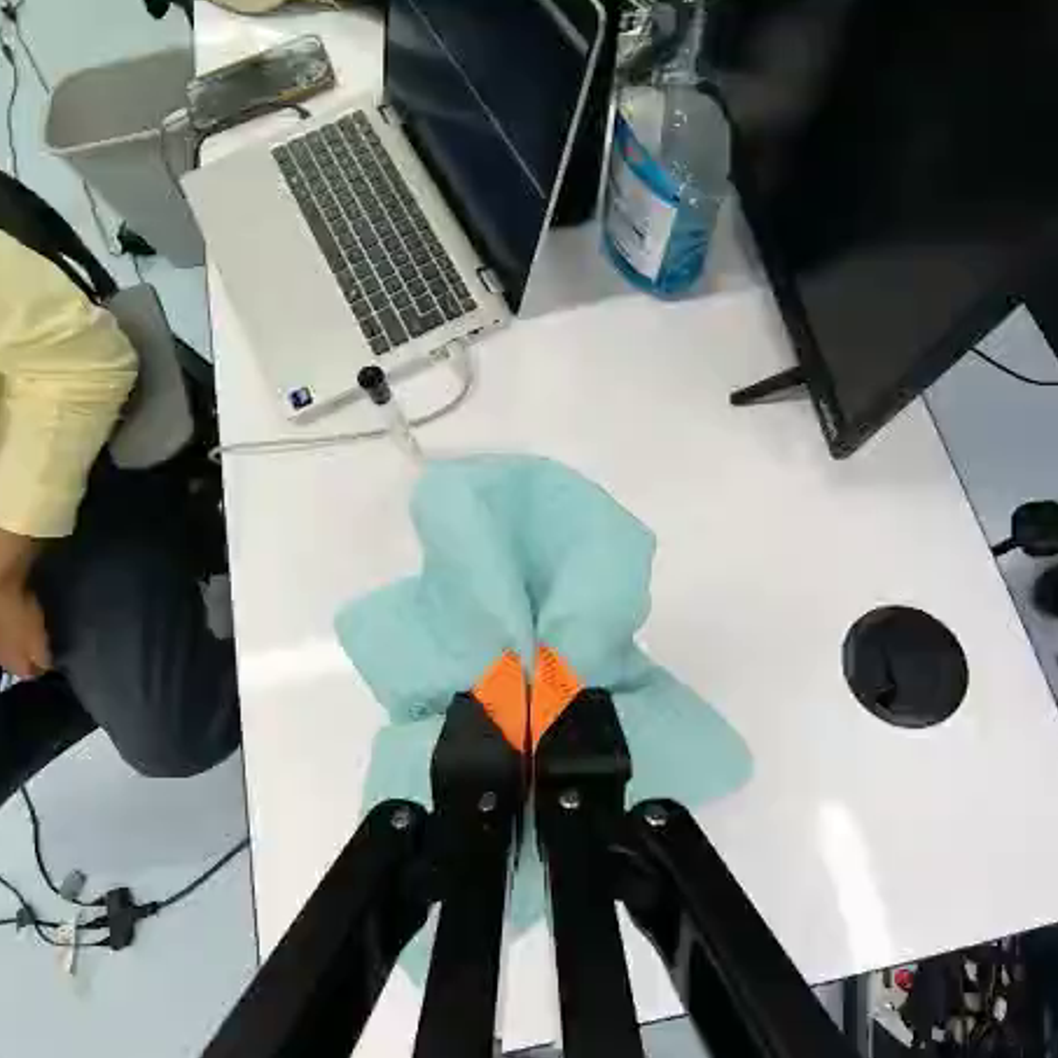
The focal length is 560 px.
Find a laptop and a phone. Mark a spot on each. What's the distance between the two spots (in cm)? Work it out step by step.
Laptop: at (374, 237), depth ≈ 52.3 cm
Phone: at (293, 73), depth ≈ 58.5 cm
Difference across the image ≈ 24.1 cm
Depth difference = 58.5 - 52.3 = 6.2 cm
Total distance = √(difference across the image² + depth difference²) = √(24.1² + 6.2²) = 24.9 cm
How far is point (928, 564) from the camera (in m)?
0.43
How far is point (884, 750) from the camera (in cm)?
40.4
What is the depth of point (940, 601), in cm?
42.8
